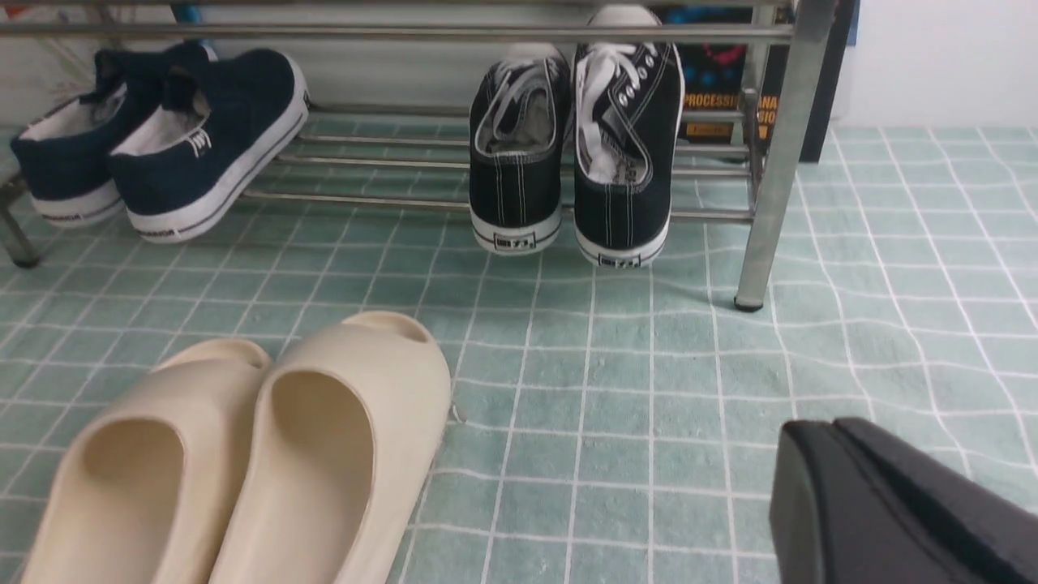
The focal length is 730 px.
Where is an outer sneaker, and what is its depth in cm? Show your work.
Pixel: (628, 83)
Opposite edges: (576, 155), (673, 155)
Apparent span = 673 - 576 = 97 px
Physical span ≈ 7.1 cm
Depth = focal length × physical span / apparent span = 730 × 7.1 / 97 = 53.4 cm
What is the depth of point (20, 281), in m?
0.685
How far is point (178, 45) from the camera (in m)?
0.658
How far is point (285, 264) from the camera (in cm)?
67.1
